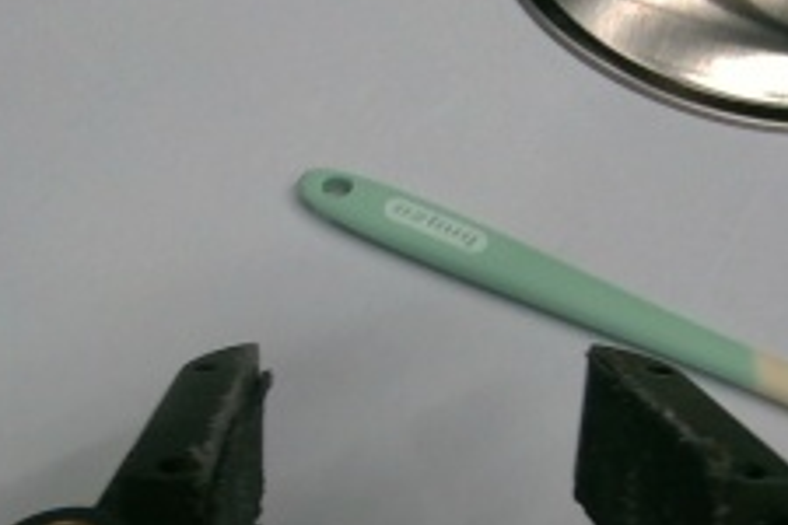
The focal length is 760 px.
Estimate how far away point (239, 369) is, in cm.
9.4
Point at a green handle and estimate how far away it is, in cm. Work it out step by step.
Position in the image: (404, 225)
Edges: (301, 179), (755, 373)
Size in pixels = sqrt((755 - 301)^2 + (373 - 179)^2) = 494 px
Physical size ≈ 11.1 cm
Depth = focal length * physical size / size in pixels = 760 * 11.1 / 494 = 17.1 cm
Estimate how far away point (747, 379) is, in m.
0.16
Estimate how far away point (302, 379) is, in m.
0.16
